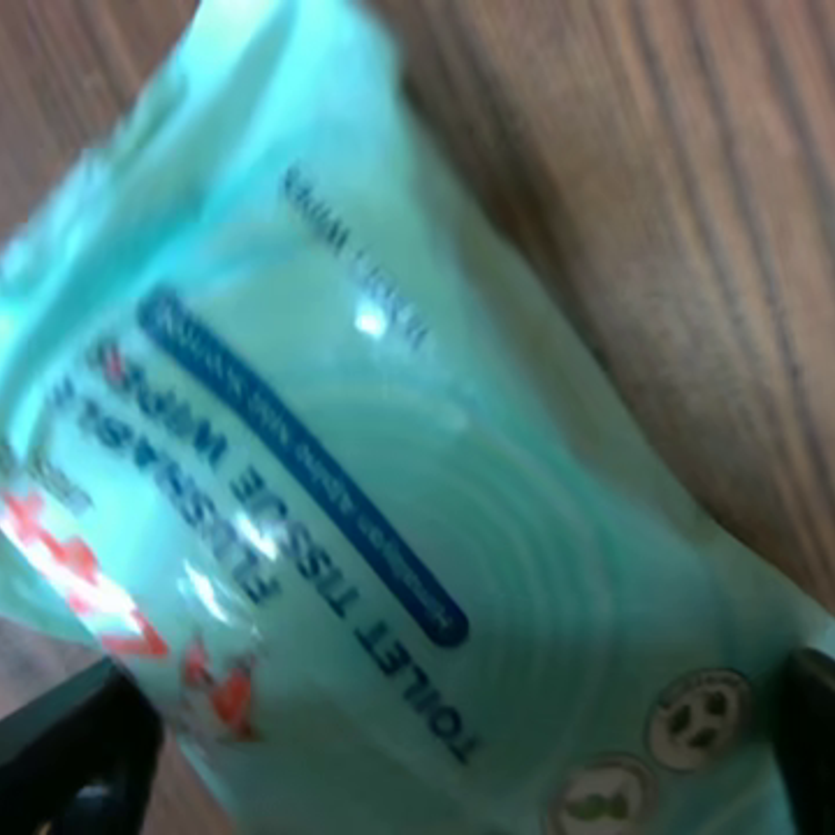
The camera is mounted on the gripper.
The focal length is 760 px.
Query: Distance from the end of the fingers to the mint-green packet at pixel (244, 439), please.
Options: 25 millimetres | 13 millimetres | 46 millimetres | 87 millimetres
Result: 46 millimetres
